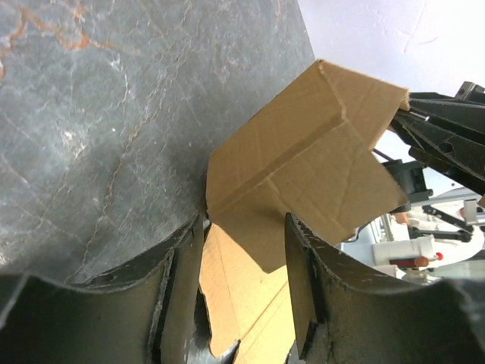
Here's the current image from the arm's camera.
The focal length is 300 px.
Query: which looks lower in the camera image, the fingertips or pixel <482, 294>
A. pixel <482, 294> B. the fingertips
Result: A.
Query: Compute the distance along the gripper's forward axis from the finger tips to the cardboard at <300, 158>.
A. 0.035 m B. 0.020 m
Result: B.
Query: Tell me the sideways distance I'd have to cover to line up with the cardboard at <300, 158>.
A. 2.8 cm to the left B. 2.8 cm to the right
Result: B.
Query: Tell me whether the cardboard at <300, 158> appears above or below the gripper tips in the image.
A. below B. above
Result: B.
